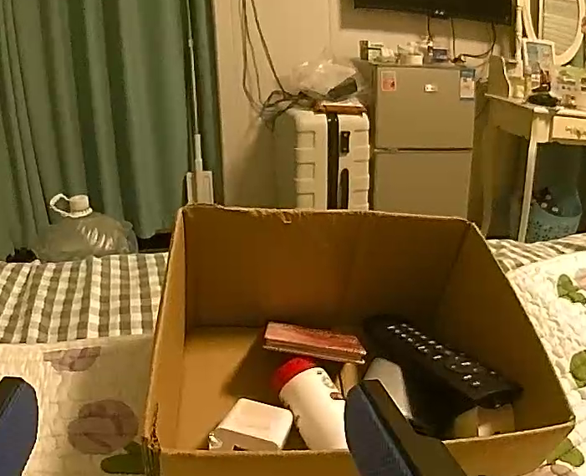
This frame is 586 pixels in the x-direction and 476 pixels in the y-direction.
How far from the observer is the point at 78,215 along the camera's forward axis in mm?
1446

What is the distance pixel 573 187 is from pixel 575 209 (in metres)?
0.185

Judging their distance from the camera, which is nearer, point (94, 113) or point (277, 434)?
point (277, 434)

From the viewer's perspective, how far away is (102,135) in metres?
2.039

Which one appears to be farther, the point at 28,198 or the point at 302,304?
the point at 28,198

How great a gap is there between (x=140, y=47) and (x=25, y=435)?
2111 millimetres

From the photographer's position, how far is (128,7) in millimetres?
1866

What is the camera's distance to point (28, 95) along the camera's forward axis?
1.913 m

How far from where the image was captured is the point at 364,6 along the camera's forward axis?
191.4 cm

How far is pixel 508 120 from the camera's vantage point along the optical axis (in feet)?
6.252

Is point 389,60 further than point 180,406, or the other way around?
point 389,60

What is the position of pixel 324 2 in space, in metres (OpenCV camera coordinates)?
(0.162, -0.947, 1.935)

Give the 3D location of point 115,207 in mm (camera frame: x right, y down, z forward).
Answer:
(-774, -139, 2165)

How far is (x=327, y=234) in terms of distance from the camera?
365mm

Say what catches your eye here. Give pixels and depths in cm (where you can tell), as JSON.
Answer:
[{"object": "white charger block", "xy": [254, 425], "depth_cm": 28.5}, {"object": "black remote", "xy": [442, 362], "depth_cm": 31.7}, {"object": "water jug", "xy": [83, 228]}, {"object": "open cardboard box", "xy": [208, 266], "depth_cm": 36.2}, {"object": "red booklet", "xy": [313, 341], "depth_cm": 34.8}]

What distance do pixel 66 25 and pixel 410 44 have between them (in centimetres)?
138.2

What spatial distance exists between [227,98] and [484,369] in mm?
1897

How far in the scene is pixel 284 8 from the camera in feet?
6.333
